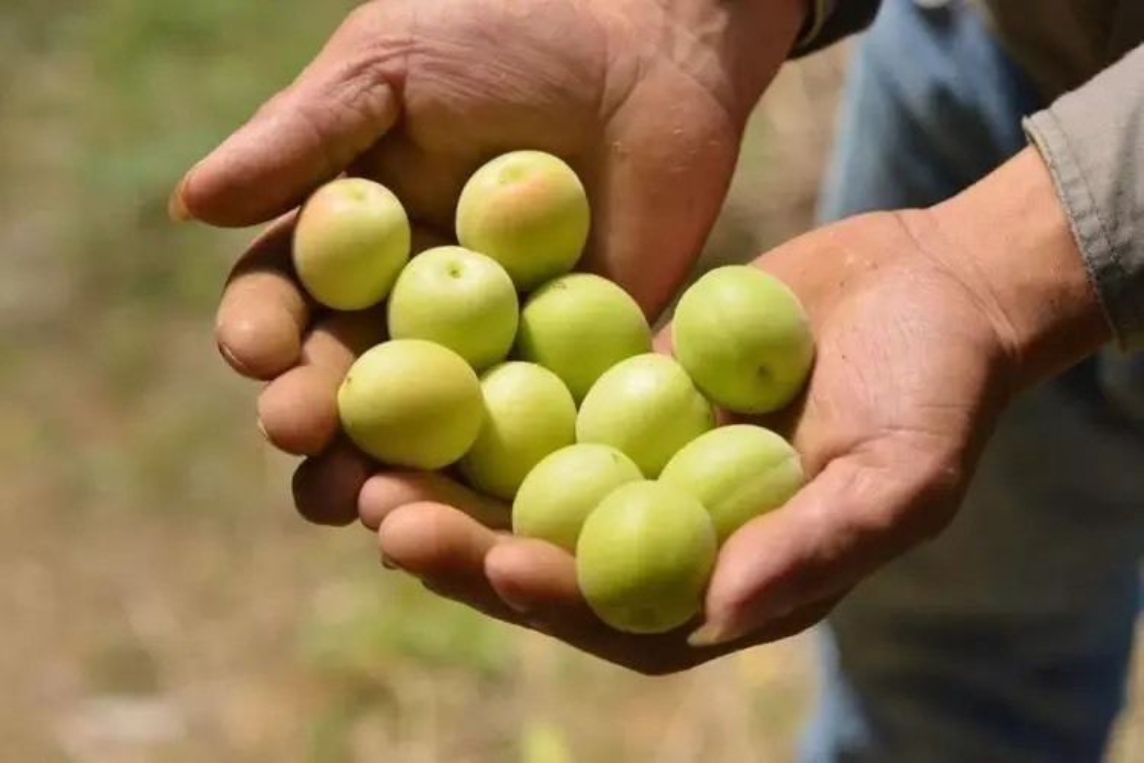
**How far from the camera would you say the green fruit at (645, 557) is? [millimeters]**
Depth: 644 mm.

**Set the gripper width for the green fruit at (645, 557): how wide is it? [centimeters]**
That'd be about 3.6 cm.

